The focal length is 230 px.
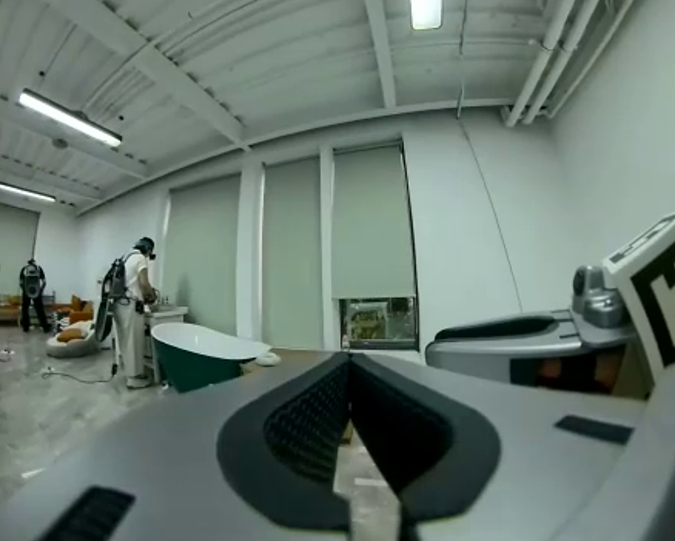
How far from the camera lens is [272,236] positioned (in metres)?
2.490

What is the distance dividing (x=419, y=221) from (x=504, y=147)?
3.734 feet

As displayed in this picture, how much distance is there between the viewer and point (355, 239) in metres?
2.202

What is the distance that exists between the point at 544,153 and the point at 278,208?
9.297ft

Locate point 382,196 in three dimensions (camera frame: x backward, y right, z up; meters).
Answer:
(-2.146, 0.442, 0.712)

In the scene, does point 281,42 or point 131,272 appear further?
point 131,272

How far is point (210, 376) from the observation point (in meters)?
1.740

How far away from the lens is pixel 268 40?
1227mm

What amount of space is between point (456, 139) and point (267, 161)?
2095 mm

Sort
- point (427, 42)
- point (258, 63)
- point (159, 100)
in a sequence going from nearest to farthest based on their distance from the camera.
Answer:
point (427, 42)
point (258, 63)
point (159, 100)

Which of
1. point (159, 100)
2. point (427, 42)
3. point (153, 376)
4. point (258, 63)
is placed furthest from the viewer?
point (153, 376)

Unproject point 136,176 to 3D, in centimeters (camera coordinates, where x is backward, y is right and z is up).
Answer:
(-263.4, -298.5, 130.0)

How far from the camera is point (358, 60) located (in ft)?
4.821

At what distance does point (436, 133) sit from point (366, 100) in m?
0.766

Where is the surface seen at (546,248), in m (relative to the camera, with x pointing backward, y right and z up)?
(-1.614, 1.816, 0.139)

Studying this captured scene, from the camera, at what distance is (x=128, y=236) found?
10.096 feet

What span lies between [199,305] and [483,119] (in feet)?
12.590

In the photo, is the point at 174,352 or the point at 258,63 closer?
the point at 258,63

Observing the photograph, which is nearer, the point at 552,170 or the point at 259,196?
the point at 552,170

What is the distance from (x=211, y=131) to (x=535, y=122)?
3584 millimetres

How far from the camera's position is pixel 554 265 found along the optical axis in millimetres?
1589

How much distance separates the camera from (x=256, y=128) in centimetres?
221.4

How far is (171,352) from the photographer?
1.783m
